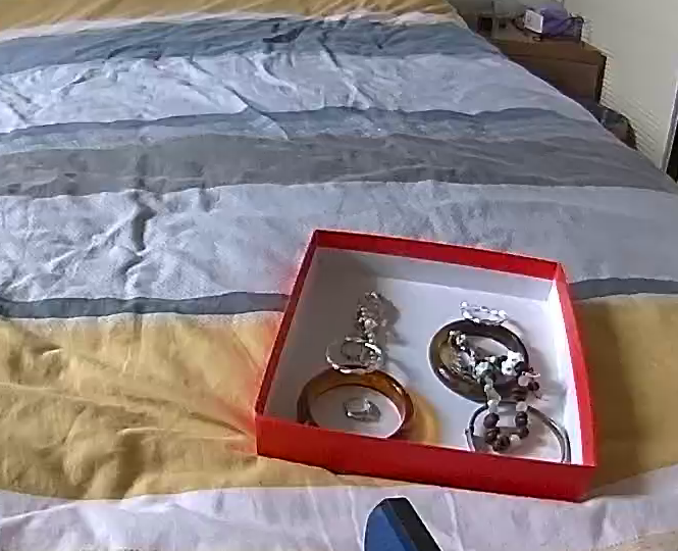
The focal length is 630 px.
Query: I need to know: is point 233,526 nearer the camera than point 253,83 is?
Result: yep
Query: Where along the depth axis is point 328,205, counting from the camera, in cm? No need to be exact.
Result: 61 cm
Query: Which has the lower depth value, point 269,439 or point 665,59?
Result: point 269,439
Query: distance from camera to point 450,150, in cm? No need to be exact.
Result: 75 cm
